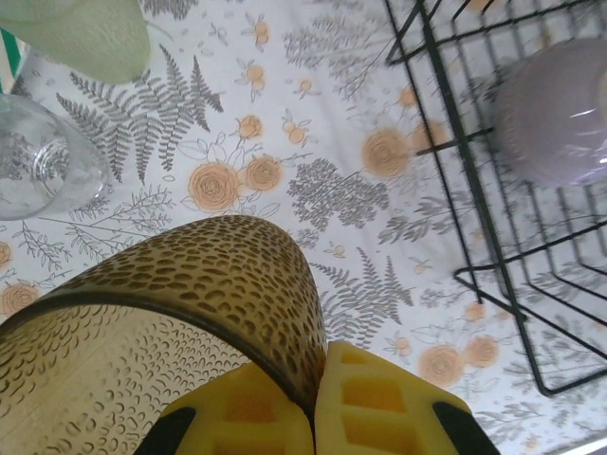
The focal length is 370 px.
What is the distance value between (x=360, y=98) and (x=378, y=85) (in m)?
0.019

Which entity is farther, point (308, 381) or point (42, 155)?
point (42, 155)

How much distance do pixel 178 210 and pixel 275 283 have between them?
0.231m

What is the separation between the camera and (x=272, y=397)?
0.069 meters

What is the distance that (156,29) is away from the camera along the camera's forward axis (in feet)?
0.965

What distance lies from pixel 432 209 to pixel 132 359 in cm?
27.2

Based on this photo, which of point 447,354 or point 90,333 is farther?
point 447,354

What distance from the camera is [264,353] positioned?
6.6cm

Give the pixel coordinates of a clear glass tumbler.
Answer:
(38, 161)

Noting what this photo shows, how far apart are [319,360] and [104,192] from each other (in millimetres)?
274

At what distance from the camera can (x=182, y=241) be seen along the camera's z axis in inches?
3.60

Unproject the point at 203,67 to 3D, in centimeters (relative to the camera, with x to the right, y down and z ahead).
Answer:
(-8.4, -13.0, 29.9)

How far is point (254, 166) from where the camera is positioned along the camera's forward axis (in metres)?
0.306

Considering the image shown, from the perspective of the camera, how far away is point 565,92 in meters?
0.251

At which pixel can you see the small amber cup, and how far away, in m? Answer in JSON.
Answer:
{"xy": [190, 313], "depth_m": 0.065}

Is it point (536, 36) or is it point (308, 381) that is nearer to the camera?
point (308, 381)

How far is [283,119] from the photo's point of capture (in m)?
0.307

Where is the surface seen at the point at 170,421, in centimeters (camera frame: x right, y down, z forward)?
(-2.3, 3.2, 6.0)

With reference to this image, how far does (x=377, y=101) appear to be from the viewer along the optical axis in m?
0.315
